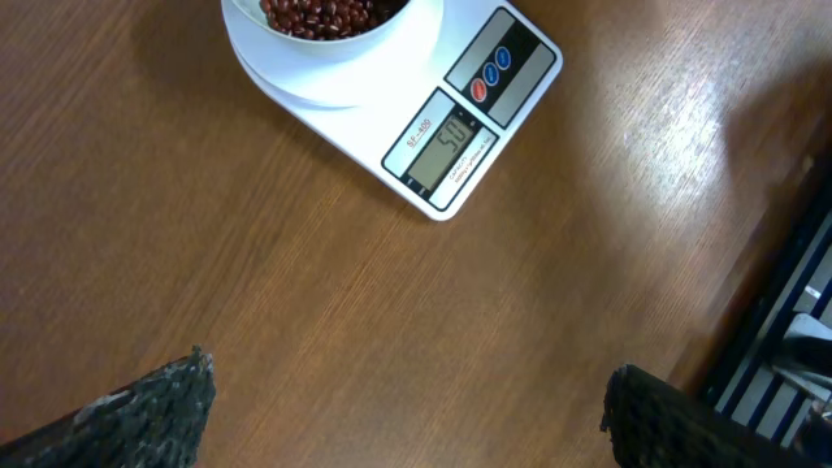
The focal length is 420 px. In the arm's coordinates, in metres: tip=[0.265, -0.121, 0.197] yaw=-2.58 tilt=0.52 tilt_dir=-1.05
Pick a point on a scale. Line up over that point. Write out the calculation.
Scale: at (420, 105)
Spot straight below the gripper: (408, 299)
Gap right in the picture ≈ 0.008 m
Gap up in the picture ≈ 0.132 m
Picture right, in the arm's axes = (cos(yaw), sin(yaw)) = (cos(-2.58), sin(-2.58)) = (-0.846, -0.533)
Picture up, in the arm's axes = (-sin(yaw), cos(yaw)) = (0.533, -0.846)
Move = gap right · picture right + gap up · picture up = 0.008 · (-0.846, -0.533) + 0.132 · (0.533, -0.846) = (0.064, -0.116) m
Target = tip + move = (0.265, -0.121) + (0.064, -0.116) = (0.329, -0.237) m
Length of the move = √(0.064² + (-0.116)²) = 0.132 m
Already lined up (within 0.02 m)? 0.132 ≥ 0.02, so no
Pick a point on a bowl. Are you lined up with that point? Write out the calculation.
Bowl: at (342, 50)
Spot straight below the gripper: (408, 299)
Gap right in the picture ≈ -0.039 m
Gap up in the picture ≈ 0.148 m
Picture right, in the arm's axes = (cos(yaw), sin(yaw)) = (cos(-2.58), sin(-2.58)) = (-0.846, -0.533)
Picture up, in the arm's axes = (-sin(yaw), cos(yaw)) = (0.533, -0.846)
Move = gap right · picture right + gap up · picture up = -0.039 · (-0.846, -0.533) + 0.148 · (0.533, -0.846) = (0.112, -0.104) m
Target = tip + move = (0.265, -0.121) + (0.112, -0.104) = (0.377, -0.225) m
Length of the move = √(0.112² + (-0.104)²) = 0.153 m
Lined up (within 0.02 m)? 0.153 ≥ 0.02, so no
